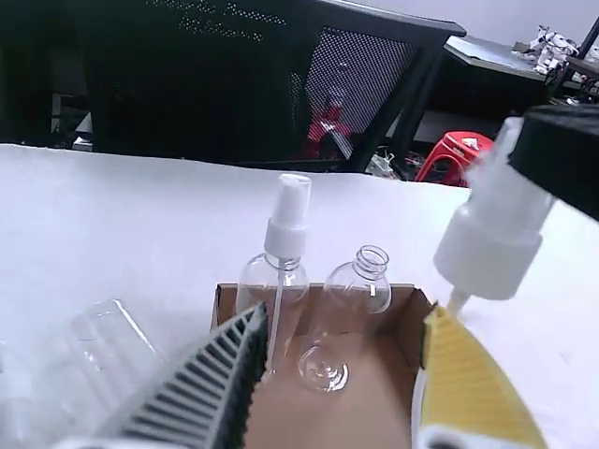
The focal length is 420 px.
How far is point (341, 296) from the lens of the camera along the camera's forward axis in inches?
11.95

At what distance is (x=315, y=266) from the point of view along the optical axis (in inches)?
19.02

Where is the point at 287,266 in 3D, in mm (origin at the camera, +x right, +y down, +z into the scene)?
(-8, 25, 267)

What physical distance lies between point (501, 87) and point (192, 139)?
2.027m

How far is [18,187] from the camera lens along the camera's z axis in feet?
1.656

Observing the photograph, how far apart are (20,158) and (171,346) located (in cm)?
36.9

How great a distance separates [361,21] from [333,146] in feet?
0.752

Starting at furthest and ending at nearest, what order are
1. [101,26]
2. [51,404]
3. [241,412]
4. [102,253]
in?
[101,26] → [102,253] → [51,404] → [241,412]

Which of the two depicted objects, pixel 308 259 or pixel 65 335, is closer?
pixel 65 335

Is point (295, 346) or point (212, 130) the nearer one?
point (295, 346)

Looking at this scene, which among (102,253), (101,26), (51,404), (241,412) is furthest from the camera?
(101,26)

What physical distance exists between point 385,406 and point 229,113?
0.558 meters

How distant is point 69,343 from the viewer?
0.348 metres

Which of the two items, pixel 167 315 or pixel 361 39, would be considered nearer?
pixel 167 315

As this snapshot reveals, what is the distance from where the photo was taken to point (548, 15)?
239.9cm

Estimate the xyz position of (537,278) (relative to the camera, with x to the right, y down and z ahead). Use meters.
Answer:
(0.302, 0.066, 0.541)

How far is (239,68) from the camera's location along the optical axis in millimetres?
683

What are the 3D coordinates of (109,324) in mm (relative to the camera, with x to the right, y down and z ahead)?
(-168, 86, 371)

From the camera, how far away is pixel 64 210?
19.22 inches

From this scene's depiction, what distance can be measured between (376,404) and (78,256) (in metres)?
0.323

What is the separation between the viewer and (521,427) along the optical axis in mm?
83

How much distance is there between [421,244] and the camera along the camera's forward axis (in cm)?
55.9

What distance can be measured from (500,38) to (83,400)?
2799 mm
